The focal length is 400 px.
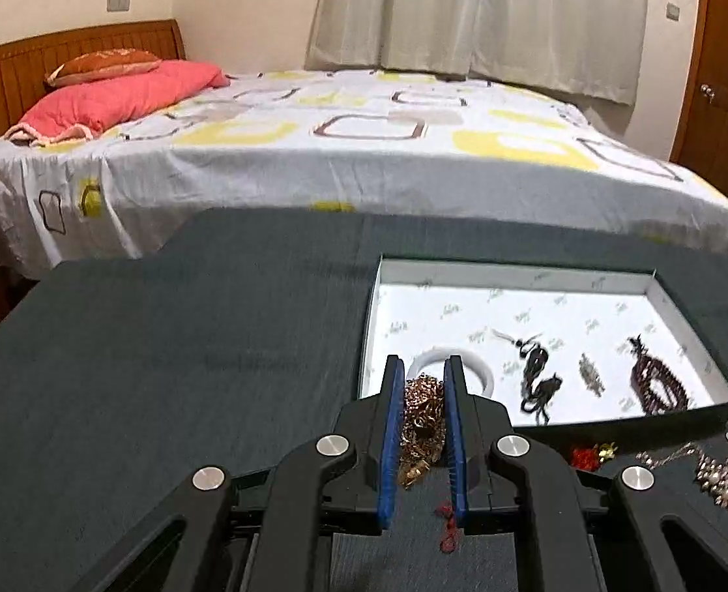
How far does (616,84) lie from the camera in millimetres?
1507

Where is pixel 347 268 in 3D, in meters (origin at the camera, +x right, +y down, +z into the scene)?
(-0.019, -0.031, 0.451)

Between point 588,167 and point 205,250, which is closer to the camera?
point 205,250

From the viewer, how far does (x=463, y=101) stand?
3.681ft

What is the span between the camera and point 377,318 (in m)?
0.378

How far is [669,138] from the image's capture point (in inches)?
65.09

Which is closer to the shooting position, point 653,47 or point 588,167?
point 588,167

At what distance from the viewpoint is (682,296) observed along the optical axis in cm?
39.7

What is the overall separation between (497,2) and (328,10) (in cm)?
80.6

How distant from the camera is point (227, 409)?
29.1cm

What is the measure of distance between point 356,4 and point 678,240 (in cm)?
171.9

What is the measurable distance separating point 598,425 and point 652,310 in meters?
0.233

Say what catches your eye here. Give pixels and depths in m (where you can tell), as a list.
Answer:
- dark cloth-covered table [163, 370]: 0.319 m
- tangled gold-coloured chain necklace [420, 423]

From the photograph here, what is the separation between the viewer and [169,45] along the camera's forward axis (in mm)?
1686

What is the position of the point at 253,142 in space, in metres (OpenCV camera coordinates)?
(-0.207, -0.270, 0.671)

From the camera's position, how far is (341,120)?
2.661 ft

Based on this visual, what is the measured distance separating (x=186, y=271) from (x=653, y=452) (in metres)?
0.502

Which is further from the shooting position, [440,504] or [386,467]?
[440,504]
